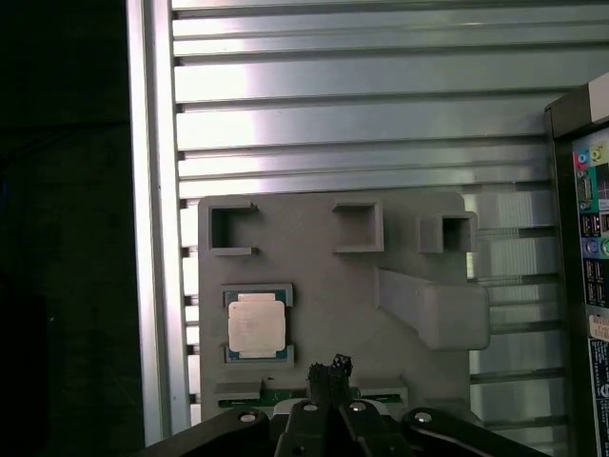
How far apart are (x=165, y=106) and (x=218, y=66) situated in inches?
2.20

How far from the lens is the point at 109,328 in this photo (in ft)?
3.654

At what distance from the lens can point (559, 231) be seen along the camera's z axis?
0.302m

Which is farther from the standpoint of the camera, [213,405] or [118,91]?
[118,91]

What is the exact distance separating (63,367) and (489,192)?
1.255m

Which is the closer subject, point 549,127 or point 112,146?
point 549,127

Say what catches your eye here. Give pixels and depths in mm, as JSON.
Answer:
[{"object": "cpu", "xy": [256, 323], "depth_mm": 287}, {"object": "fixture", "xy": [324, 248], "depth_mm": 306}]

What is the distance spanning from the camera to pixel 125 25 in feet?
3.730

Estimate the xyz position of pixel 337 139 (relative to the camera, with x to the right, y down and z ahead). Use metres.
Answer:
(0.028, -0.079, 0.315)

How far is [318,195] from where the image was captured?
1.010ft

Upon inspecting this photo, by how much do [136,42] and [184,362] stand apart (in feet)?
0.880

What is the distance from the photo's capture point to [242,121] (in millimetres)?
314

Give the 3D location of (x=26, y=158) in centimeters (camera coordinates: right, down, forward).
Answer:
(-83.9, -22.7, 112.8)

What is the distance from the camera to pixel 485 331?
16.7cm

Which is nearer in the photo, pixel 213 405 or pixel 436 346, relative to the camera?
pixel 436 346

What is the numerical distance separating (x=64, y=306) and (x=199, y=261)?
3.435 feet

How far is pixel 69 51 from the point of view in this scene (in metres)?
1.134

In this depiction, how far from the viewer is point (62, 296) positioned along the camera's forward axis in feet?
3.669
